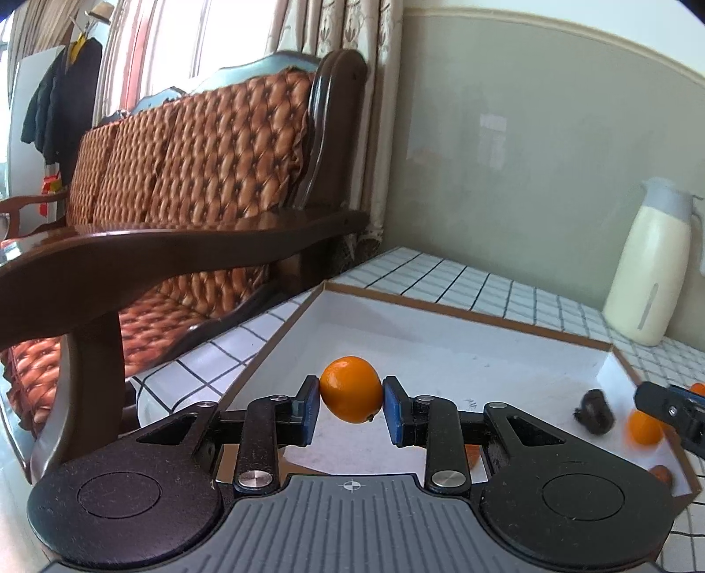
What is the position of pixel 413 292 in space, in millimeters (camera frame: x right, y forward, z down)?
(86, 461, -19)

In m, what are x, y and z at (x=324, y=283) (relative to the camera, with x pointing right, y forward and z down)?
(-0.028, 0.328, -0.021)

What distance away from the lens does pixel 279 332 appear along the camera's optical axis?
24.0 centimetres

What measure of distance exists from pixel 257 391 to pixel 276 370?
28 millimetres

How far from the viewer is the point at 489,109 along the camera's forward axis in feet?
1.70

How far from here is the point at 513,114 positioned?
0.50 meters

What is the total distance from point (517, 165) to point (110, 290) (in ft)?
2.15

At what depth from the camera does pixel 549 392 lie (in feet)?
0.88

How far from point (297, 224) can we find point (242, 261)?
0.12m

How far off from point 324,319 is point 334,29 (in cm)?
63.8

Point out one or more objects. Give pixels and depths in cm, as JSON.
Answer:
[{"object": "white shallow box", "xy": [441, 348], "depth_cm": 31.5}, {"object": "wooden sofa", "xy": [176, 212], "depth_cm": 66.9}]

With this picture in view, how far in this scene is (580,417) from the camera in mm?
224

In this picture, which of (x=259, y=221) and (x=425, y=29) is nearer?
(x=259, y=221)

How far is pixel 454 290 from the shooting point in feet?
1.59

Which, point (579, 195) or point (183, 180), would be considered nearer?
point (579, 195)

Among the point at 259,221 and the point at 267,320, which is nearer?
the point at 267,320

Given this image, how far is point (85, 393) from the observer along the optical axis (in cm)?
24.4

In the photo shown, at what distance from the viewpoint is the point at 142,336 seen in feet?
1.65
